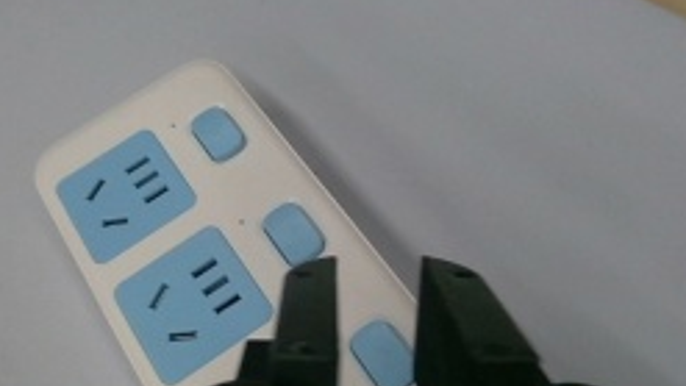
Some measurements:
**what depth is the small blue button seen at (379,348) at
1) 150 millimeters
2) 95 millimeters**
1)

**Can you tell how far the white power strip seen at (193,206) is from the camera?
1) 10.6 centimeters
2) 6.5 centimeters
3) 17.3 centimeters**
3)

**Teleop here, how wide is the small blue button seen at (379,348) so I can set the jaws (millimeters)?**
12 millimeters

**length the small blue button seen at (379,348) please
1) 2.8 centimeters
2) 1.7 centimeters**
2)

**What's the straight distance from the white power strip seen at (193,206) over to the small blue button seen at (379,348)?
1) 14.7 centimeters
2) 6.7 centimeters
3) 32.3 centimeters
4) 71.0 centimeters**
2)

